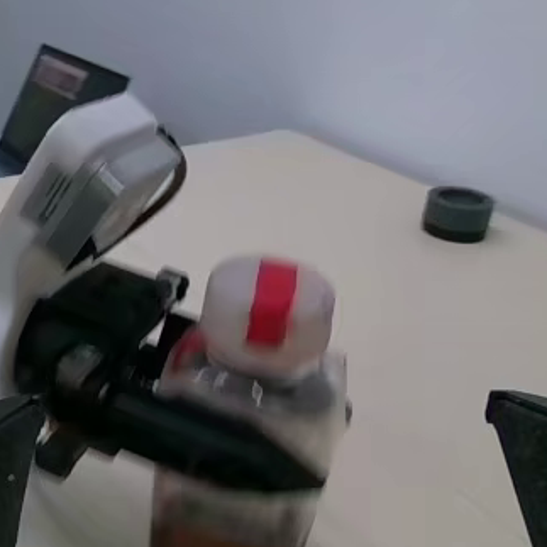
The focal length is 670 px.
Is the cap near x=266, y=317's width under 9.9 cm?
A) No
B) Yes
B) Yes
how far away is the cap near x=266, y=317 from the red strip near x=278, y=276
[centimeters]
1.7 cm.
